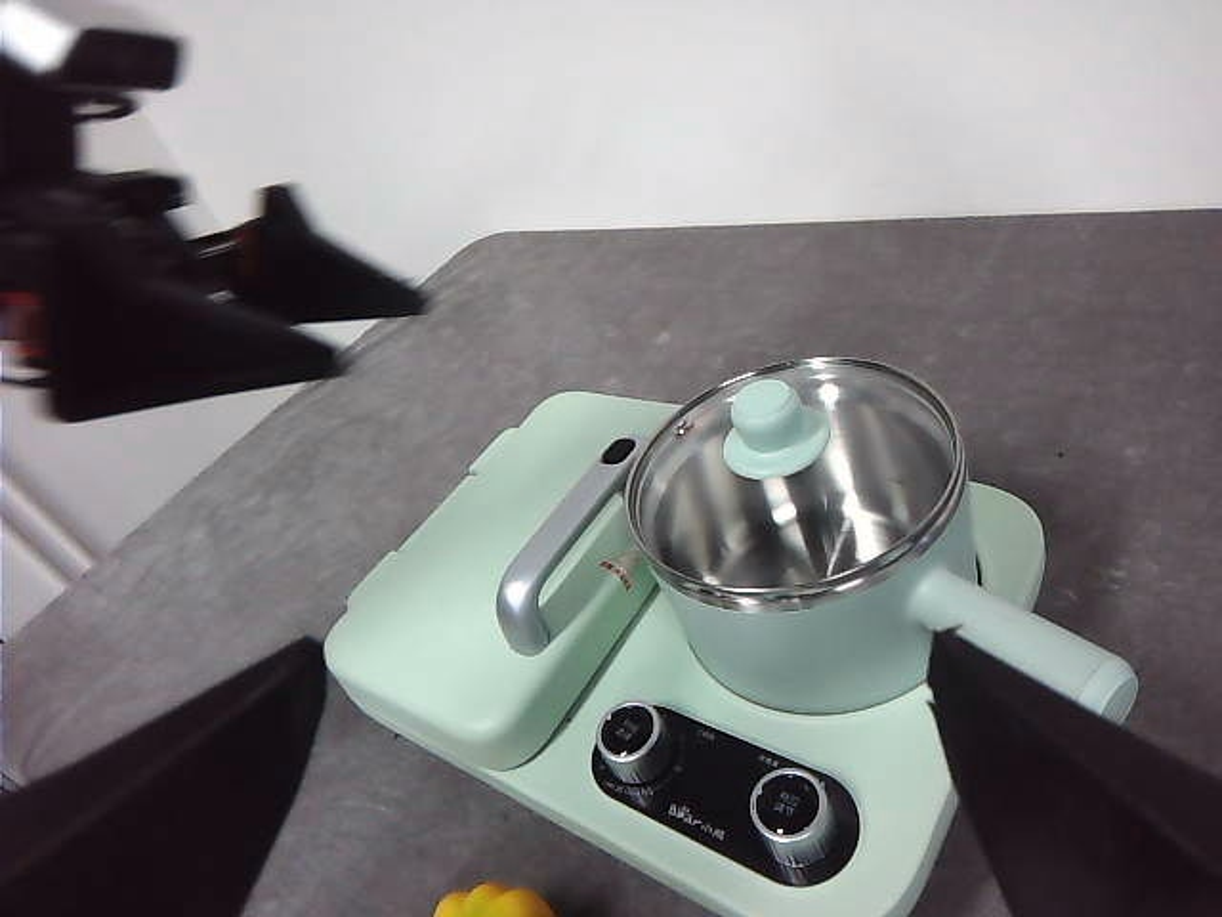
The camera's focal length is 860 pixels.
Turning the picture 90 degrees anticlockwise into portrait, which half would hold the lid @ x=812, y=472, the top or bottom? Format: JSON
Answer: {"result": "top"}
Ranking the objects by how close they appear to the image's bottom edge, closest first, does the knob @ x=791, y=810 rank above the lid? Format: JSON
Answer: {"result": "yes"}
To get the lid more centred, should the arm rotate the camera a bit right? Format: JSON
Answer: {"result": "yes"}
